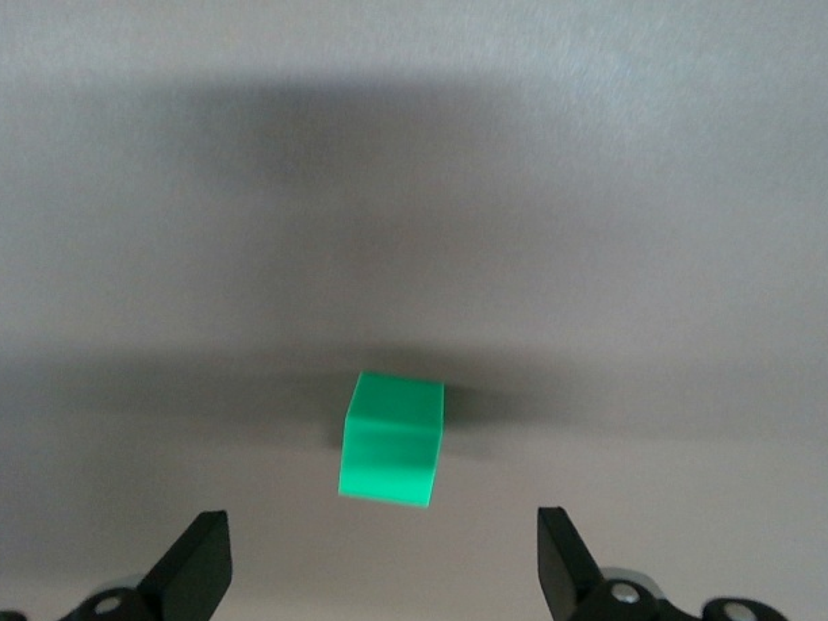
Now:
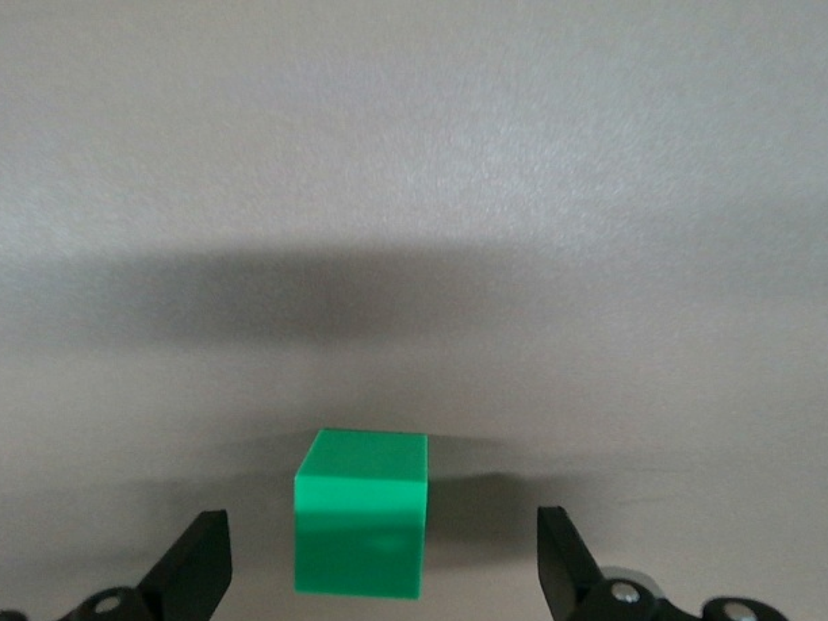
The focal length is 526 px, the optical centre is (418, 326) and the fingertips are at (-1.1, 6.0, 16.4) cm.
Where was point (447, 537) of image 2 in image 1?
[455, 433]
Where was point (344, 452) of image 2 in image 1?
[380, 400]
